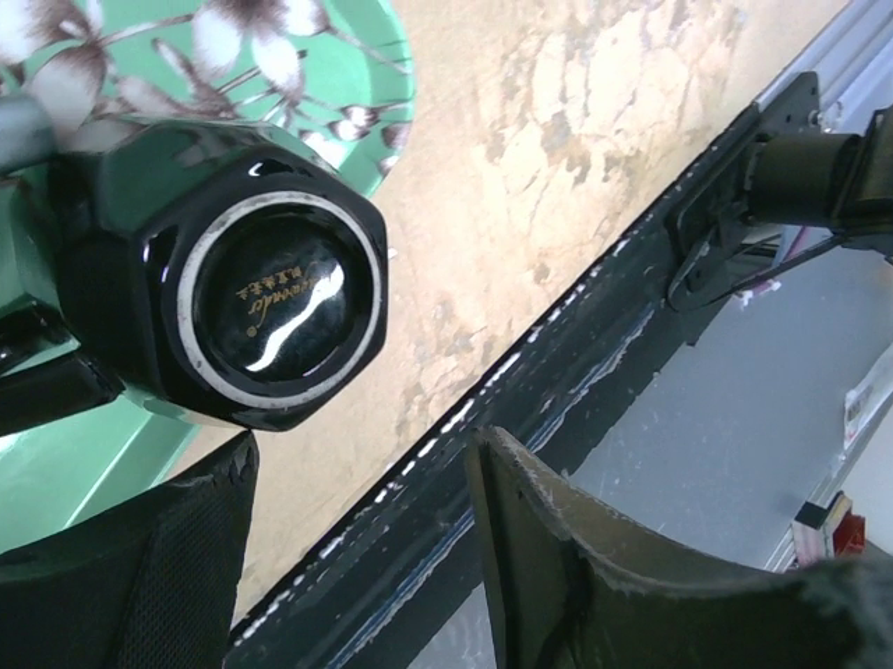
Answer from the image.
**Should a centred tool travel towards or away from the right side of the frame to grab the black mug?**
away from

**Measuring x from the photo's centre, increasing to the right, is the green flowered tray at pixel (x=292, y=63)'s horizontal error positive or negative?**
negative

